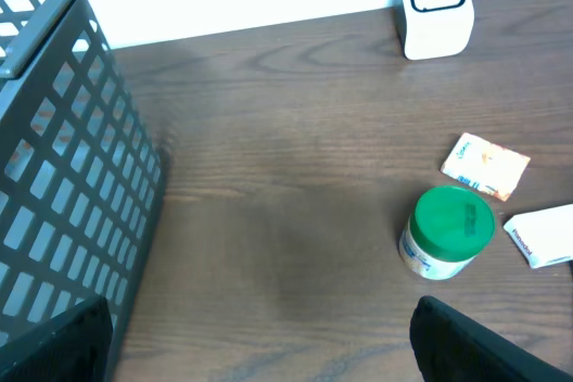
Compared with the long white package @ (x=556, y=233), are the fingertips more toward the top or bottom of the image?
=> bottom
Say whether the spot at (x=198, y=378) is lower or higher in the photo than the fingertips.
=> lower
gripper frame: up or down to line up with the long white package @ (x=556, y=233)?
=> down
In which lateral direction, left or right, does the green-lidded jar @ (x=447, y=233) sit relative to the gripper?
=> right
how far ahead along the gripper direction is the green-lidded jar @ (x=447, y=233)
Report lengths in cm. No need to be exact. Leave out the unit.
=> 19
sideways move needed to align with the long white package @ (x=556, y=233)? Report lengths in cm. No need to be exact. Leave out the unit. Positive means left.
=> -29
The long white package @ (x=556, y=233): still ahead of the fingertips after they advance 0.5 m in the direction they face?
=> no
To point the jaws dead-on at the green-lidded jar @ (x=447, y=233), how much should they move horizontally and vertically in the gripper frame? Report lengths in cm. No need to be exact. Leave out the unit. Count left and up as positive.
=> (-16, -10)
